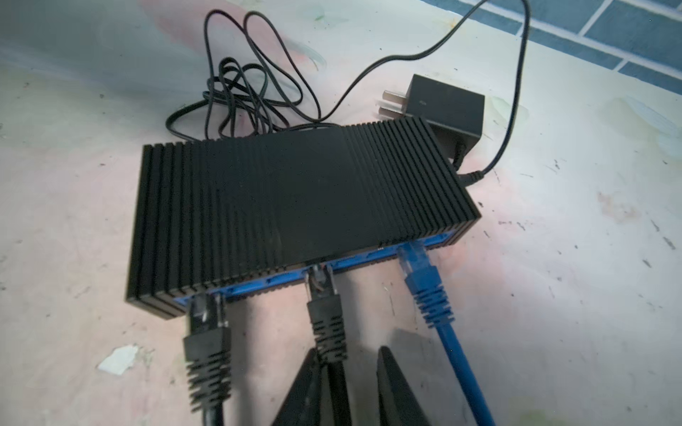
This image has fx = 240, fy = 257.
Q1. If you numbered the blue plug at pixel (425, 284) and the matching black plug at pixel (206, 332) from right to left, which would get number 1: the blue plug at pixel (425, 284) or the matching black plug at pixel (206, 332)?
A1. the blue plug

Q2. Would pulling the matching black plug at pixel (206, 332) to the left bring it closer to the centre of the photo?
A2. no

